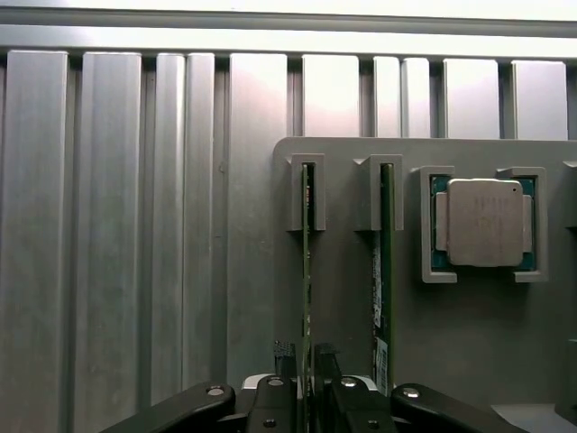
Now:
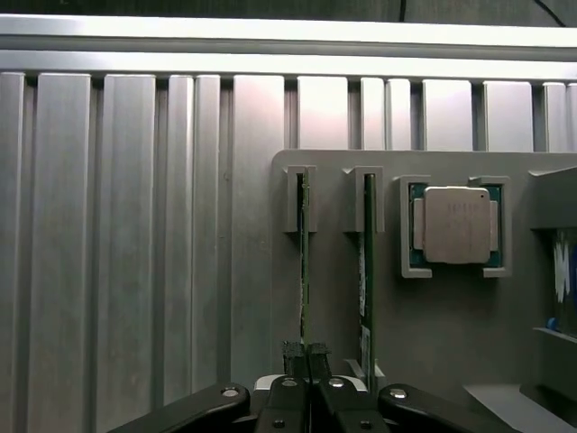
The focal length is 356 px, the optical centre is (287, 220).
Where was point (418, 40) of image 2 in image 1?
[438, 14]
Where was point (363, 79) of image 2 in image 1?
[376, 58]
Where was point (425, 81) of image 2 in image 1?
[446, 61]
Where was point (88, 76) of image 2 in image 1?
[65, 53]
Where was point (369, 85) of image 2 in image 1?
[382, 65]
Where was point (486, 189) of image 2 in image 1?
[518, 182]
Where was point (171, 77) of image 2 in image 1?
[159, 55]
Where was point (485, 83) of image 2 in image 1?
[514, 63]
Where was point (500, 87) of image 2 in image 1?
[531, 68]
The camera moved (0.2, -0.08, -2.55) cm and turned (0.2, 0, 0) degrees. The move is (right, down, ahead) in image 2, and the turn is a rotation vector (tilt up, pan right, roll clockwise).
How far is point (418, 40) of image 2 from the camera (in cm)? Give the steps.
In image 1: (438, 14)
Lens distortion: small
With the camera's turn undone = (438, 14) rotated by (-0.2, 0, 0) degrees = (438, 16)
Disparity in y = 16 - 40 = -24 px
Pixels from centre = 16 - 220 = -204 px
Depth = (focal length * move down - pixels from centre * move ahead) / disparity = (356 * (-0.08) - (-204) * (-2.55)) / (-24) = (-28.48 - 520.2) / (-24) = -548.68 / (-24) = 22.9 cm
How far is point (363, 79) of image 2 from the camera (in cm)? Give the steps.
In image 1: (376, 58)
Lens distortion: small
With the camera's turn undone = (376, 58) rotated by (-0.2, 0, 0) degrees = (376, 59)
Disparity in y = 59 - 79 = -20 px
Pixels from centre = 59 - 220 = -161 px
Depth = (focal length * move down - pixels from centre * move ahead) / disparity = (356 * (-0.08) - (-161) * (-2.55)) / (-20) = (-28.48 - 410.55) / (-20) = -439.03 / (-20) = 22.0 cm
